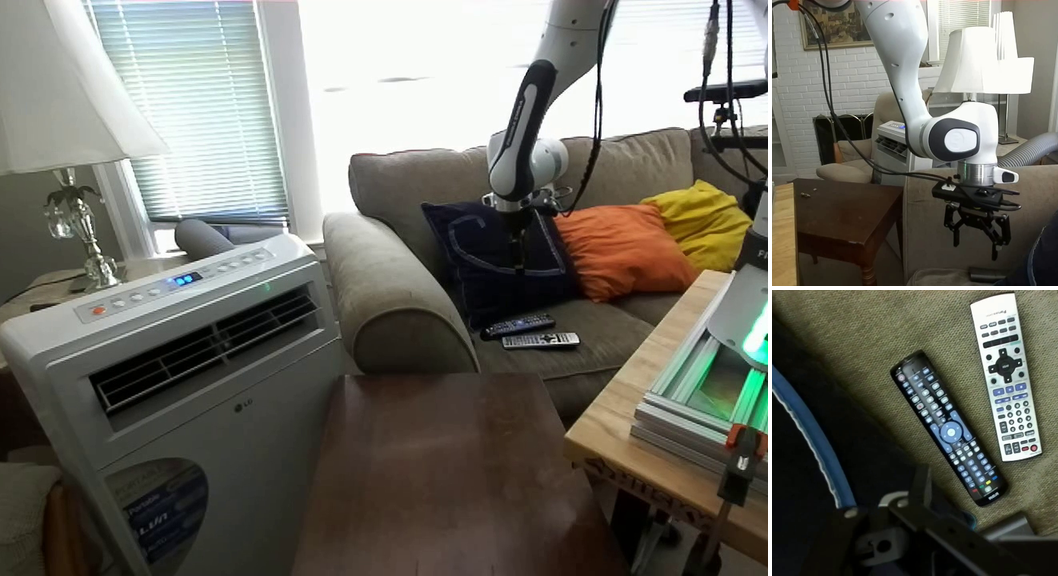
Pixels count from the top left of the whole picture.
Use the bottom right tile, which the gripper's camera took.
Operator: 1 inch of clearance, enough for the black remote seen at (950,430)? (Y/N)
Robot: N.
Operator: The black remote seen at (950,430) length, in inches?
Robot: 8.0 inches.
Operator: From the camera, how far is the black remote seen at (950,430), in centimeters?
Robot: 34.1 centimeters.
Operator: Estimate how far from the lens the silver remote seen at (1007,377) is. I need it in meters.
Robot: 0.336 meters.
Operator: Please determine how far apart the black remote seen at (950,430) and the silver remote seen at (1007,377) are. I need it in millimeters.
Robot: 91 millimeters.
